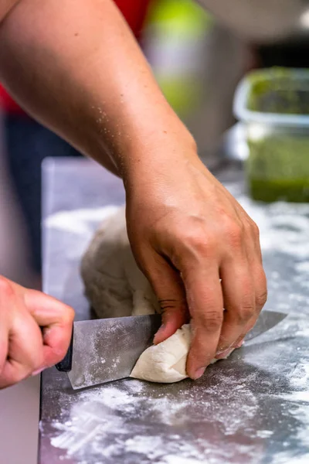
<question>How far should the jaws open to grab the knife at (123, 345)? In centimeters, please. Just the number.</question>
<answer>4.2</answer>
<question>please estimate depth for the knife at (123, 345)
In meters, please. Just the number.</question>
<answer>0.710</answer>
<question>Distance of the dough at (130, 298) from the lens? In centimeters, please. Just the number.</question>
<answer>80.3</answer>
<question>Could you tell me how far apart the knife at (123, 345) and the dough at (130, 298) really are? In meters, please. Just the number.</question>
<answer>0.097</answer>
